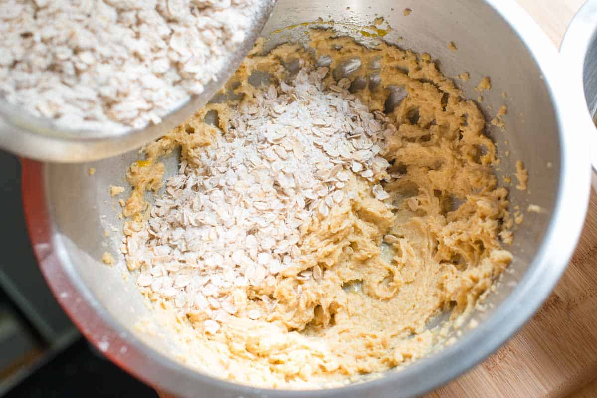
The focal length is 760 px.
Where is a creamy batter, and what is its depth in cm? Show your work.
Position in the image: (360, 233)
Edge pixels: (249, 382), (458, 90)
Size in pixels = sqrt((458 - 249)**2 + (382 - 90)**2) = 359 px
Physical size ~ 17.5 cm
Distance = focal length * physical size / size in pixels = 760 * 17.5 / 359 = 37.0 cm
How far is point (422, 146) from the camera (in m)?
0.390
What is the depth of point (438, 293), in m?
0.352
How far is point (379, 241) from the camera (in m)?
0.392
